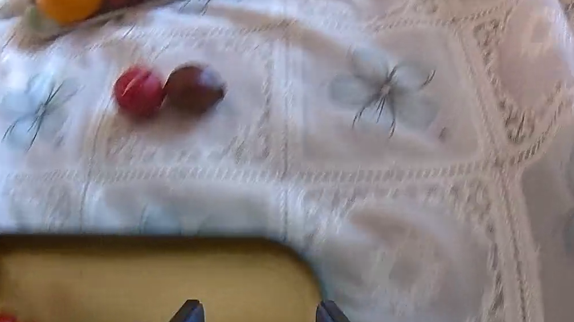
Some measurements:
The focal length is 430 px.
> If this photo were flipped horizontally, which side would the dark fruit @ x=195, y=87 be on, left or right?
right
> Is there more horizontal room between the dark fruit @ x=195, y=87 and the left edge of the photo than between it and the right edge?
no
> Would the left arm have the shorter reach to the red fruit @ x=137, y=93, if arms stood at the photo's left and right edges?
yes
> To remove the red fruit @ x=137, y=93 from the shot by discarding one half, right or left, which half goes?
left
